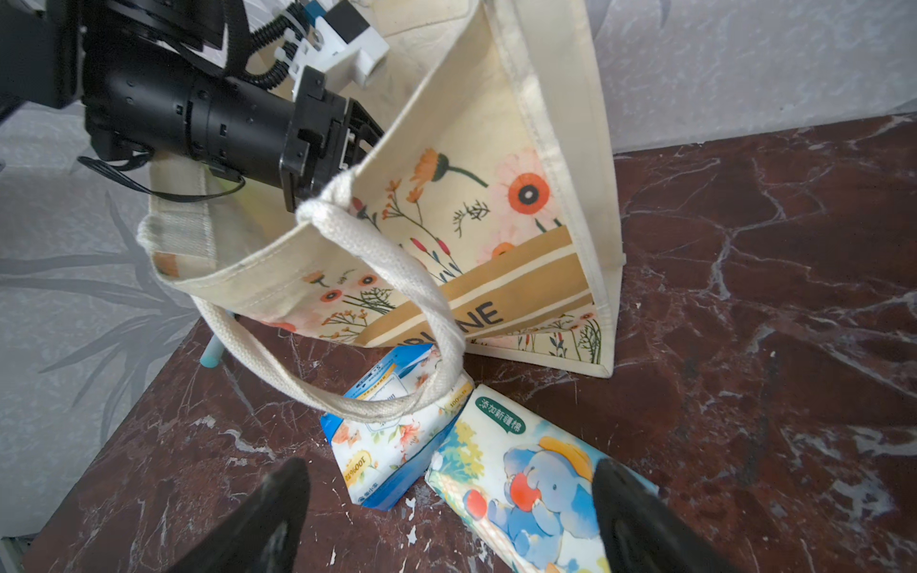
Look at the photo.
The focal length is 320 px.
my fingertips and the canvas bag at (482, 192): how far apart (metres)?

about 0.134 meters

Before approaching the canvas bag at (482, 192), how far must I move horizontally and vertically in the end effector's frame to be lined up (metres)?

right by 0.018 meters, then up by 0.052 meters

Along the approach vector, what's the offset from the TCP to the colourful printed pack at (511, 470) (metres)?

about 0.092 meters

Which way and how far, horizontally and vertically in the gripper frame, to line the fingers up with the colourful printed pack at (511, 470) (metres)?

right by 0.045 meters, then down by 0.127 meters

